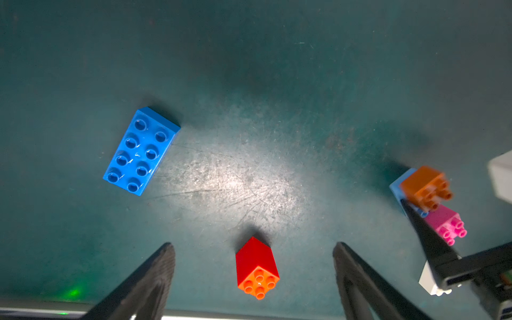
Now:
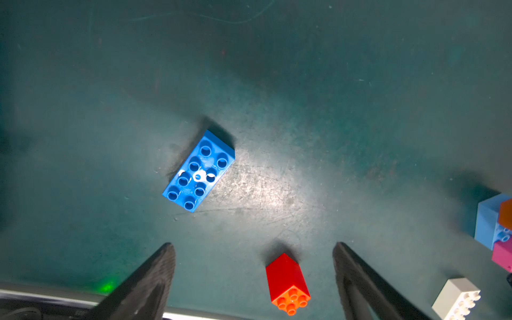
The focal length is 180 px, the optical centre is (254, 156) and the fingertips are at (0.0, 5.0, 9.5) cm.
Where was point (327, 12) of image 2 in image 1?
out of view
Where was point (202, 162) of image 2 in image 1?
[139, 138]
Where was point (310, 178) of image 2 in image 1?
[266, 152]
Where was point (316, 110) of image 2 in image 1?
[260, 78]
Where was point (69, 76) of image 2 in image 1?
out of view
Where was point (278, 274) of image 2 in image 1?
[248, 258]
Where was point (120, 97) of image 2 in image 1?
[48, 77]
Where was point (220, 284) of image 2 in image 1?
[190, 277]
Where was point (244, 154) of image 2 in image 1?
[192, 131]
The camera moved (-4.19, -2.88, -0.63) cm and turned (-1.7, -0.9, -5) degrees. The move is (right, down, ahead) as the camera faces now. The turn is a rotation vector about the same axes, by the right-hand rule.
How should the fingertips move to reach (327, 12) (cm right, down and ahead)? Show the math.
Match in image 1: out of view, so can't triangulate
Depth ≈ 13.5 cm
Right of the camera ≈ 5.5 cm
Down from the camera ≈ -10.2 cm
Offset = (right, down, depth) − fingertips = (5.5, -10.2, 13.5) − (0.0, 5.0, 9.5) = (5.5, -15.2, 4.0) cm
Is that point where the fingertips would close? no
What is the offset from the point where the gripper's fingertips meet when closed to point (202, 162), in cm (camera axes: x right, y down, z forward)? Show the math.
Match in image 1: (139, 138)
Lens distortion: small
With the camera's turn undone = (139, 138) rotated by (1.7, 0.9, 5) degrees = (145, 123)
Shift in x = 145 − 202 = -57 px
Pixels from centre = 145 − 254 = -109 px
Depth = (focal length × move right − pixels from centre × move ahead) / shift = (180 × (-4.19) − (-109) × (-0.63)) / (-57) = (-754.2 − 68.67) / (-57) = -822.87 / (-57) = 14.4 cm
Right of the camera = (x − centre x) × depth / focal length = (202 − 254) × 14.4 / 180 = -4.2 cm
Down from the camera = (y − centre y) × depth / focal length = (162 − 156) × 14.4 / 180 = 0.5 cm
Offset = (right, down, depth) − fingertips = (-4.2, 0.5, 14.4) − (0.0, 5.0, 9.5) = (-4.2, -4.5, 4.9) cm
Is that point where the fingertips would close? no
